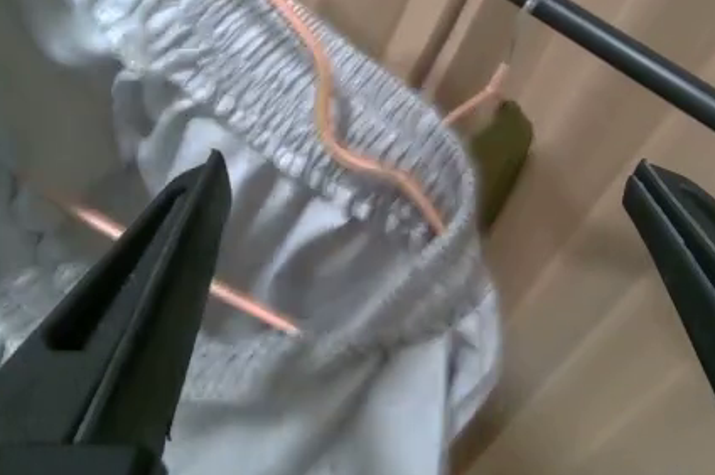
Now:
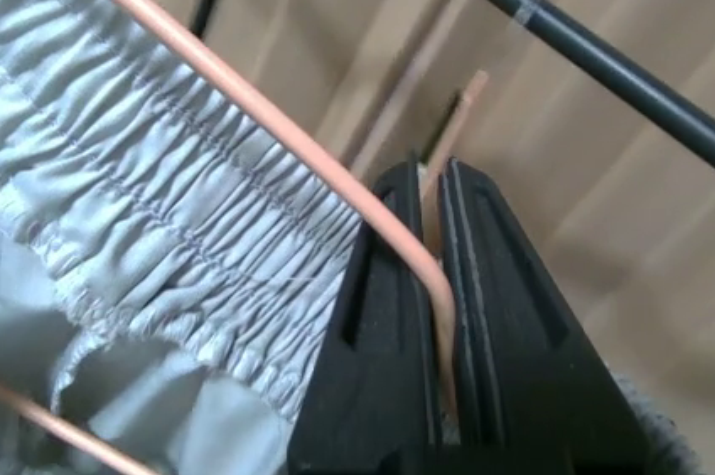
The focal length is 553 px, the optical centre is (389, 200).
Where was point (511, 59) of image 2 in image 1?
[527, 47]
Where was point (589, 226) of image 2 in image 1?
[615, 205]
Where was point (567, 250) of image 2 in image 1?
[595, 229]
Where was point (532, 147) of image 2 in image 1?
[555, 132]
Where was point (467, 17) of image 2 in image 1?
[487, 13]
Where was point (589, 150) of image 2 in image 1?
[610, 131]
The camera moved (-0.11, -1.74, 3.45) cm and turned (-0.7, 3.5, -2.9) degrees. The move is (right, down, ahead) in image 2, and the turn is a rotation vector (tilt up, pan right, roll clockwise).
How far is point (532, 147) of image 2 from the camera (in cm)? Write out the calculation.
Match in image 1: (555, 132)
Lens distortion: small
Without the rotation = (555, 132) rotated by (0.7, -3.5, 2.9) degrees = (522, 134)
Shift in y = 134 - 147 = -13 px
Pixels from centre = 134 - 200 = -66 px
Depth = (focal length × move down - pixels from centre × move ahead) / shift = (553 × (-1.74) - (-66) × 3.45) / (-13) = (-962.22 - (-227.7)) / (-13) = -734.52 / (-13) = 56.5 cm
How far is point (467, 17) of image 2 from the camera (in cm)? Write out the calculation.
Match in image 1: (487, 13)
Lens distortion: small
Without the rotation = (487, 13) rotated by (0.7, -3.5, 2.9) degrees = (462, 12)
Shift in x = 462 - 467 = -5 px, too small to triangulate
Depth ≈ 54.5 cm
